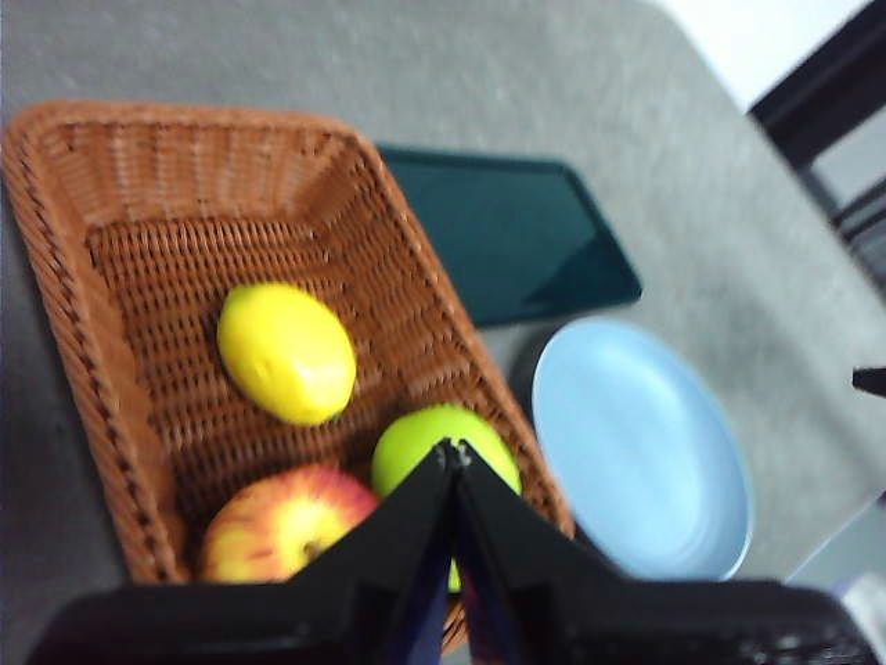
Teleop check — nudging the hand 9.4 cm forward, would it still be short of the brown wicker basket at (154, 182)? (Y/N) Y
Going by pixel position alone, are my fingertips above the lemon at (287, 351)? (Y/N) N
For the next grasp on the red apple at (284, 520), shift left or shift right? left
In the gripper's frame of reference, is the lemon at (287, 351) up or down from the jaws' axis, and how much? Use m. 0.037 m down
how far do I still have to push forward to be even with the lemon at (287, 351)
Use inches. roughly 6.0 in
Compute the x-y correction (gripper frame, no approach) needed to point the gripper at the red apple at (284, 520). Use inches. 2.5 in to the left, 3.0 in down
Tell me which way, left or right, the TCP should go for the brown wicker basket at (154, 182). left
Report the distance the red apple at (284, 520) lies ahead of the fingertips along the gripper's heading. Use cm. roughly 8.2 cm
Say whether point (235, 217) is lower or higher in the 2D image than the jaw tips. higher
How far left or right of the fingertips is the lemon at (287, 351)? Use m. 0.076 m to the left
